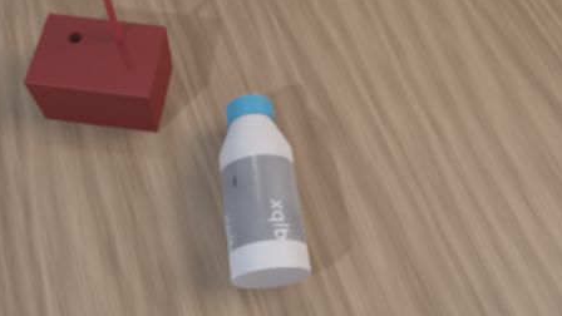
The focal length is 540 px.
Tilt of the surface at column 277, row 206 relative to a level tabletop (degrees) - 18°
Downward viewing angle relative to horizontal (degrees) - 62°
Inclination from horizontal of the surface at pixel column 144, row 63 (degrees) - 0°
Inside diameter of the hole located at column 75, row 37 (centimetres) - 0.9cm
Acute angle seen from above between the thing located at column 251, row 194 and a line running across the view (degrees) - 82°
